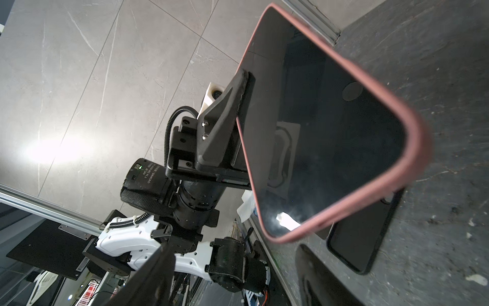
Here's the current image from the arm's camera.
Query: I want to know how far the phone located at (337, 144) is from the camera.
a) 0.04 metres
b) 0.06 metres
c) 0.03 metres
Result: b
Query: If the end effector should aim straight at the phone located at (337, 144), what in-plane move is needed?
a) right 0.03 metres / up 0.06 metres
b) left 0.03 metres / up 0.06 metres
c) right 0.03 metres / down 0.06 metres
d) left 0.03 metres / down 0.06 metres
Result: a
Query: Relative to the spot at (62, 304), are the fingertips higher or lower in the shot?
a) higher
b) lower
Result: a
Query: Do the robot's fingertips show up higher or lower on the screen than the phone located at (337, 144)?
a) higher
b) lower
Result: b
